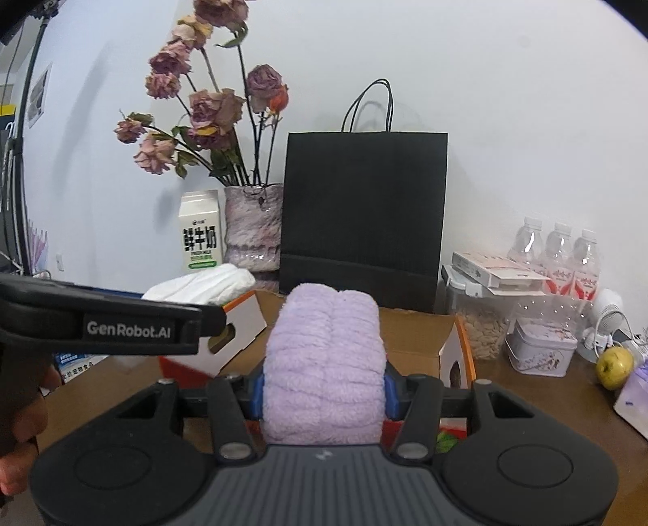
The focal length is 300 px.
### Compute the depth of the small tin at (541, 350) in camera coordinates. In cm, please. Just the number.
35.7

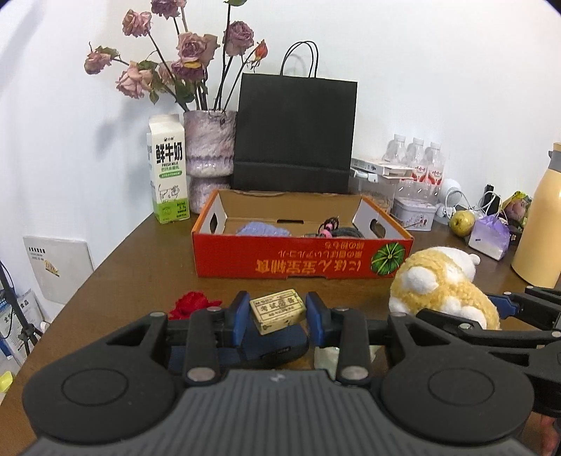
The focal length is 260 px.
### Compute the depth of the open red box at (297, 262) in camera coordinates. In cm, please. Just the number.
36.4

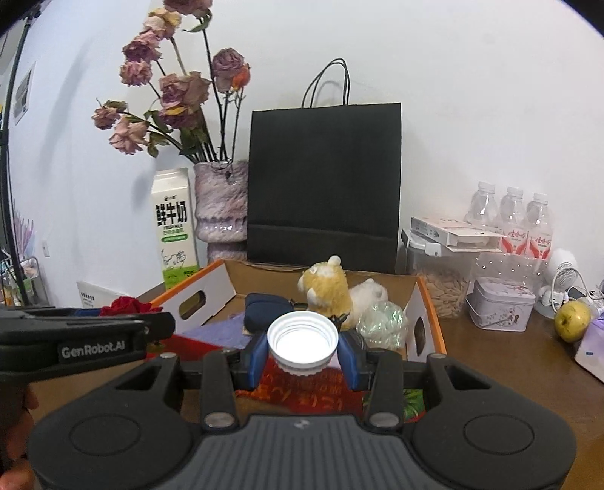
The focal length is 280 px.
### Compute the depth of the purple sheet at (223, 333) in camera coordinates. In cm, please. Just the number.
35.3

